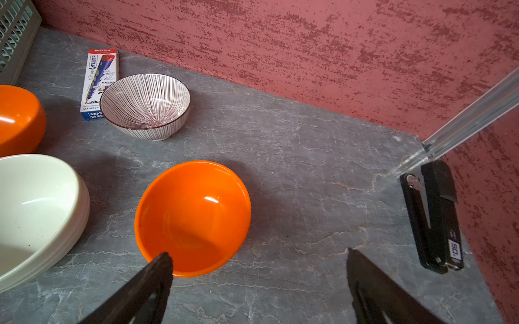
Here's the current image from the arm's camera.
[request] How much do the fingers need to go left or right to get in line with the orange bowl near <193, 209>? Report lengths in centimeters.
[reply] left by 7.9 centimetres
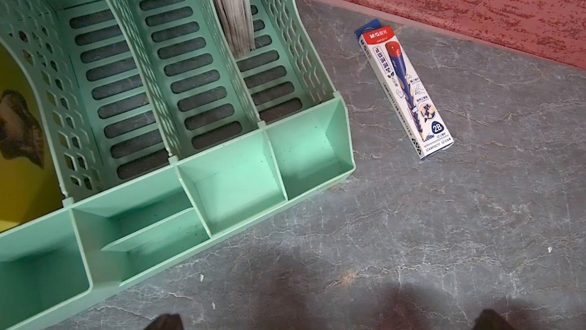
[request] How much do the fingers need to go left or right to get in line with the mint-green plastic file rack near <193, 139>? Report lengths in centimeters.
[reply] left by 15.4 centimetres
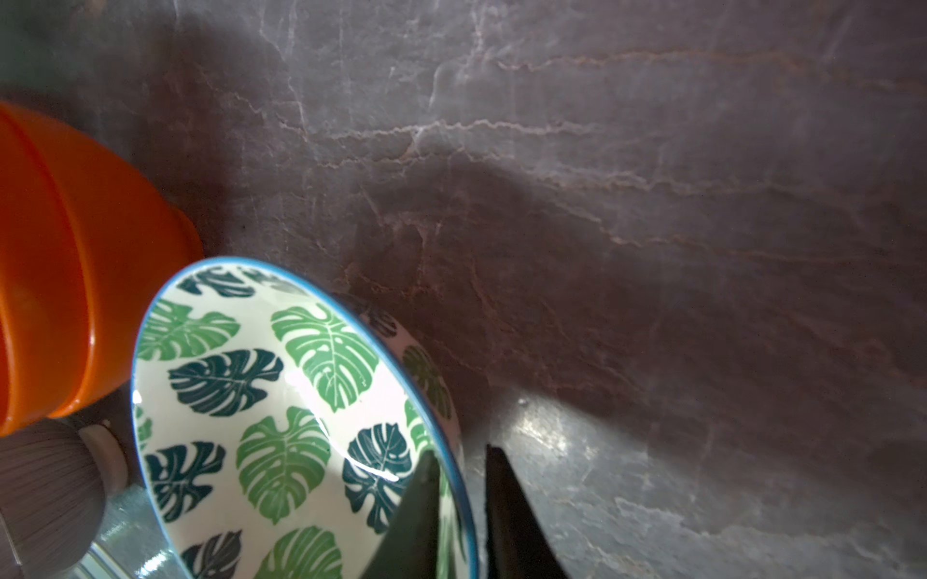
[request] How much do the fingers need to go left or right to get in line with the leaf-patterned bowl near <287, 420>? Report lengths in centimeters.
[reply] left by 7.4 centimetres
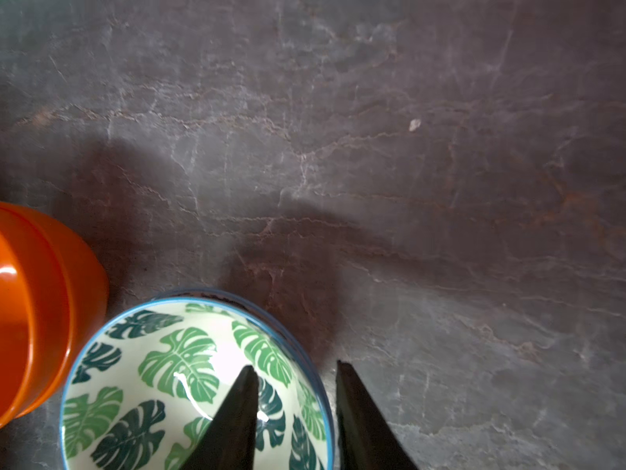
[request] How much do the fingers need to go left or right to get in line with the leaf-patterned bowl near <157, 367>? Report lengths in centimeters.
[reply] left by 7.7 centimetres
